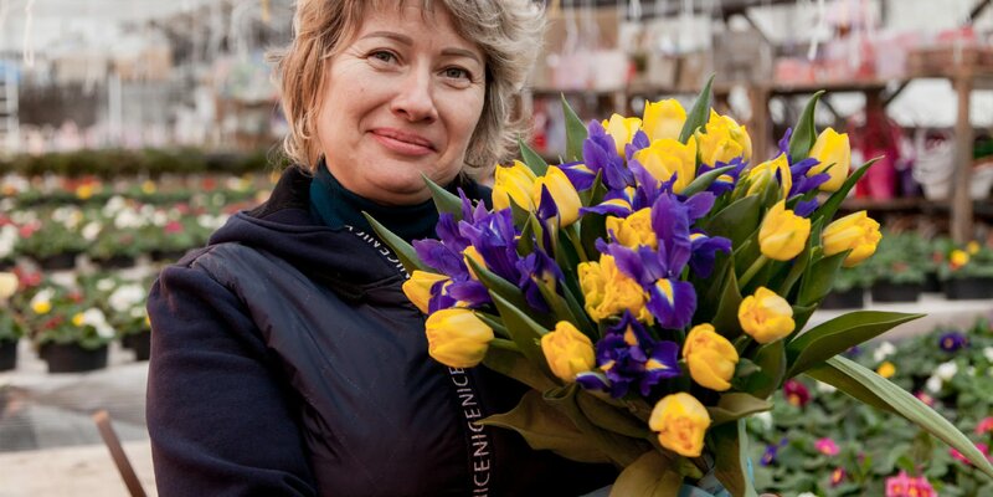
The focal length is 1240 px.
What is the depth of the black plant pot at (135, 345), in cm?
481.2
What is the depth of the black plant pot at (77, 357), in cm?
448.0
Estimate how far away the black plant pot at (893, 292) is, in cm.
547.3
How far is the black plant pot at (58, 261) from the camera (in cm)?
744.9
